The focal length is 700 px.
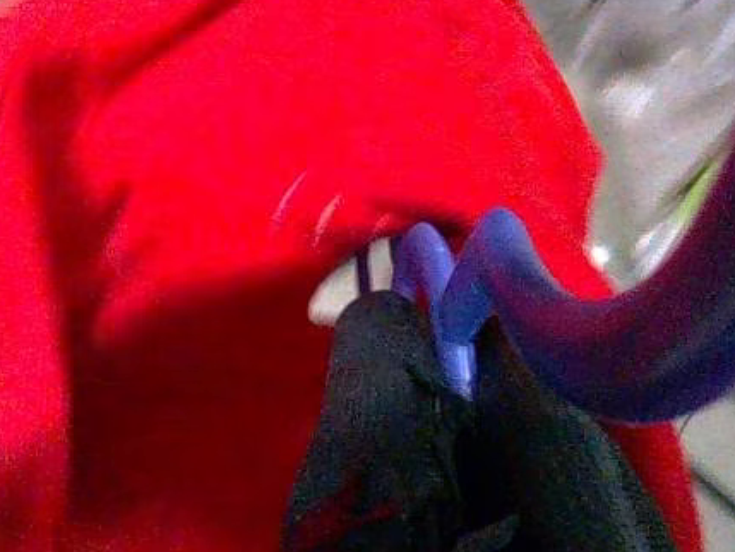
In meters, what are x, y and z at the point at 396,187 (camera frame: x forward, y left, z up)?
(0.107, -0.005, 0.014)

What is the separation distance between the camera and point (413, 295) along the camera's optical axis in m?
0.089

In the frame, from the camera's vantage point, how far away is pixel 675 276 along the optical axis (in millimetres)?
60

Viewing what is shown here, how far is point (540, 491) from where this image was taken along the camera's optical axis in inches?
2.35

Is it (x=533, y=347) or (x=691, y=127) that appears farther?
(x=691, y=127)

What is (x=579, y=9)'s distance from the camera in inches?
20.01

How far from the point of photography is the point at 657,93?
0.499 meters

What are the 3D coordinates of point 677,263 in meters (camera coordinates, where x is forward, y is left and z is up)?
(0.060, -0.027, 0.001)

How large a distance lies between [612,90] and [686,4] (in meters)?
0.114

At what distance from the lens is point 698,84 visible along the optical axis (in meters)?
0.456

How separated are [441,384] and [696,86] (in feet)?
1.530

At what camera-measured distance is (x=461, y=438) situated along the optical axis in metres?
0.066

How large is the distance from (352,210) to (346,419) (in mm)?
50

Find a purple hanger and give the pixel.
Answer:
[646, 297]

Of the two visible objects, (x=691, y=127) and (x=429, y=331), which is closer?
(x=429, y=331)

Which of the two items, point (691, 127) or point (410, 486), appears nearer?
point (410, 486)

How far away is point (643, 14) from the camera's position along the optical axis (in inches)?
19.32

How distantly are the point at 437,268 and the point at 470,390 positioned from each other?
0.070ft
